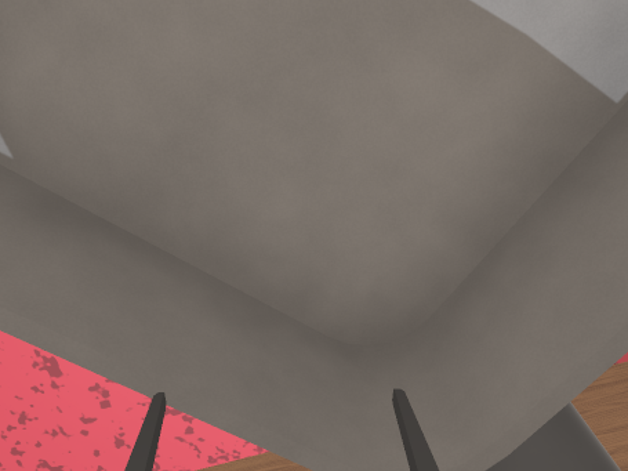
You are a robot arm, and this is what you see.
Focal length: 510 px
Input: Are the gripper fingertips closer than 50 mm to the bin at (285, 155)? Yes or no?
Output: no
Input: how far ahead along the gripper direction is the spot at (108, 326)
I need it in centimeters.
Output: 1.8
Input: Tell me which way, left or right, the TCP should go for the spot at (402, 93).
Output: right
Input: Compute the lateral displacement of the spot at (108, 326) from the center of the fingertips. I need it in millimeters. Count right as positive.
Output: -51
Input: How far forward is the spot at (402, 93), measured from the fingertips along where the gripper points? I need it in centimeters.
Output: 7.9
